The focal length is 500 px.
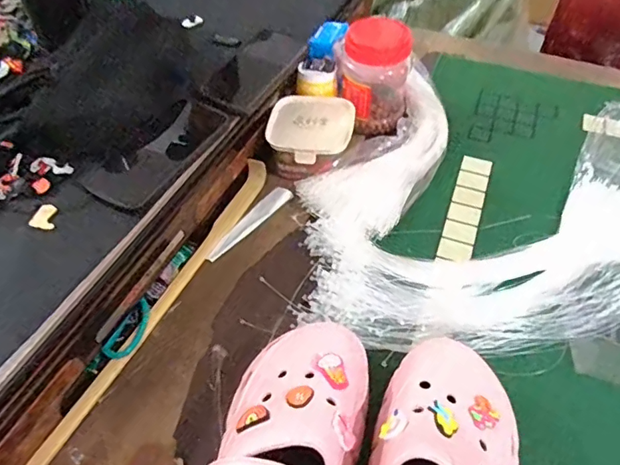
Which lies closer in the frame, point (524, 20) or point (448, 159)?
point (448, 159)

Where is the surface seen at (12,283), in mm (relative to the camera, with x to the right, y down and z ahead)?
(-280, 48, 471)

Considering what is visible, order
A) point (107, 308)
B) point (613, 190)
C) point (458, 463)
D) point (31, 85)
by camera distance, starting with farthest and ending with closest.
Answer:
point (613, 190), point (31, 85), point (107, 308), point (458, 463)

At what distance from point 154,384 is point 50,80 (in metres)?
0.34

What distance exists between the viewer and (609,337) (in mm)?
510

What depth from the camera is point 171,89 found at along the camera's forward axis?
24.46 inches

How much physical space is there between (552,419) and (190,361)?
35.2 centimetres

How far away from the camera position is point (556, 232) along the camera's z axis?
0.59 meters

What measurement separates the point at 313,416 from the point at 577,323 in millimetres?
311

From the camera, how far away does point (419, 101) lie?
0.71 meters

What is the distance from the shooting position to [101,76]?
1.881ft

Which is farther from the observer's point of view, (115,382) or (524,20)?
(524,20)

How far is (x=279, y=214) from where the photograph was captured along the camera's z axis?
0.63 meters

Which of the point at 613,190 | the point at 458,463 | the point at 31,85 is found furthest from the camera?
the point at 613,190

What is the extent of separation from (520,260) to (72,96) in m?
0.54

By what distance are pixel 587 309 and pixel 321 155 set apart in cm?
34.5

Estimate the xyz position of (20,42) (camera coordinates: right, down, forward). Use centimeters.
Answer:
(-38.7, -25.5, 66.9)

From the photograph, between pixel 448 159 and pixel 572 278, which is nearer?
pixel 572 278

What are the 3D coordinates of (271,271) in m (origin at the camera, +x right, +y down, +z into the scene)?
(-0.044, 0.045, 0.577)

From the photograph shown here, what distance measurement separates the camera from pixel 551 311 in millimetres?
523

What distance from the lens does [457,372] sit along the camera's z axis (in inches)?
16.26

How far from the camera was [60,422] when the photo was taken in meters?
0.47

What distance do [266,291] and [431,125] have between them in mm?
341
